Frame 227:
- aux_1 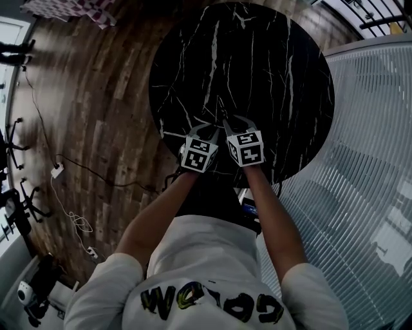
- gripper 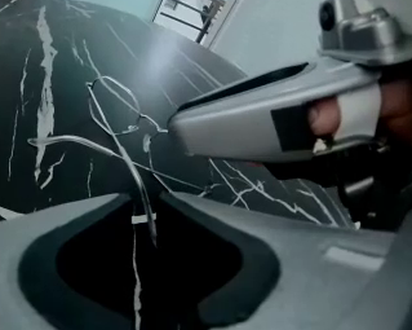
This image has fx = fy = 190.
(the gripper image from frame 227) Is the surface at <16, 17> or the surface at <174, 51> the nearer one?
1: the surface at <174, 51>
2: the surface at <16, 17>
2
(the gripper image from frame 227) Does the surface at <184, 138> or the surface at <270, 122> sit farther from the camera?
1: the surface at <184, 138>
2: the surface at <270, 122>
1
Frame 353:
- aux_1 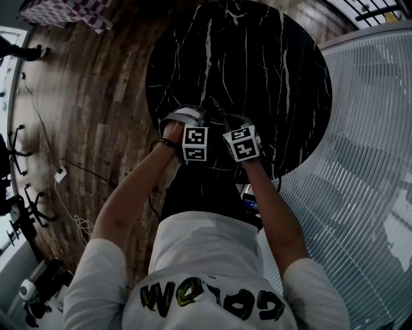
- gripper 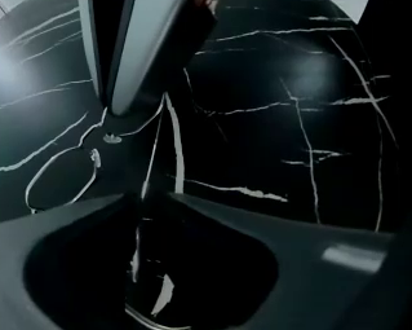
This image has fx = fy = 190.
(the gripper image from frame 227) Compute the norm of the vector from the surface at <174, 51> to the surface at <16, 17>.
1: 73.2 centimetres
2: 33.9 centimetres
2
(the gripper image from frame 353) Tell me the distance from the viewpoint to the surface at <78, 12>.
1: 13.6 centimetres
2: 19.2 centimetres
2
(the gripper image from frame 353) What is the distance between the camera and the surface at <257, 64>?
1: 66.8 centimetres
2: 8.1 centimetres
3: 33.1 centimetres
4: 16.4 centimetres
4
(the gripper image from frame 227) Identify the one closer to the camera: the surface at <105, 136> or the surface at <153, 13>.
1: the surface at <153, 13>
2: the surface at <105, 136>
2
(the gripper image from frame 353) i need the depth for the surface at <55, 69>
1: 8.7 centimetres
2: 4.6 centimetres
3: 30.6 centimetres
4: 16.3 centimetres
4
